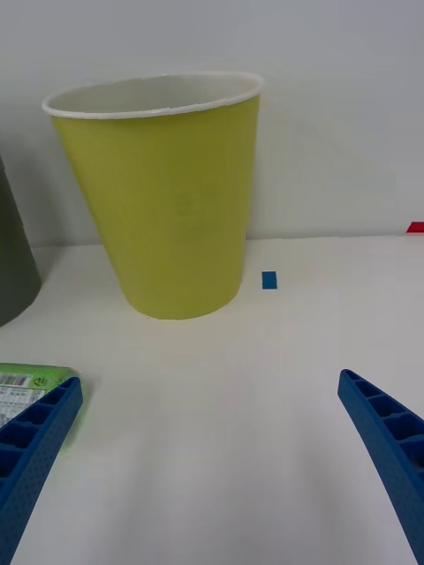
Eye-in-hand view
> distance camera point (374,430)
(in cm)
around 11.2 cm
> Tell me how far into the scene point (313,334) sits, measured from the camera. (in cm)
around 37.6 cm
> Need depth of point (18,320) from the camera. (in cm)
around 42.5 cm
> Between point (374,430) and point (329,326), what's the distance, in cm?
around 28.2 cm
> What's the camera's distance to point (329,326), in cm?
around 38.3 cm
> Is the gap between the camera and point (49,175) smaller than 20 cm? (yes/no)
no
